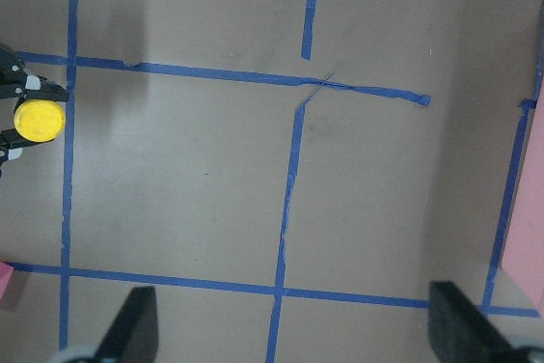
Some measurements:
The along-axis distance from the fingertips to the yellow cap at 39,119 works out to 20.9 cm.
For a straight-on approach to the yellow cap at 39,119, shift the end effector 19.1 cm left and 4.7 cm up.
